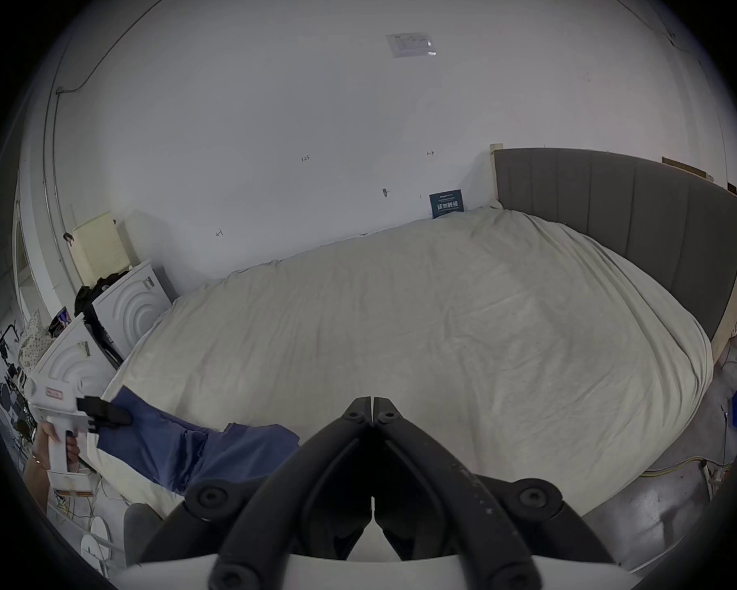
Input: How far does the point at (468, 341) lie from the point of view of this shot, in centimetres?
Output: 38.0 centimetres.
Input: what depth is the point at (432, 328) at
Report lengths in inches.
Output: 17.1 inches.
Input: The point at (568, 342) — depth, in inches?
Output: 11.6 inches.
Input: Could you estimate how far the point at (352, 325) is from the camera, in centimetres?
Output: 50.9 centimetres.
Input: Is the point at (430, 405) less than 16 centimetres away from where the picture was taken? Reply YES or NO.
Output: NO.
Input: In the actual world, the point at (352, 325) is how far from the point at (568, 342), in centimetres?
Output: 43.4 centimetres.
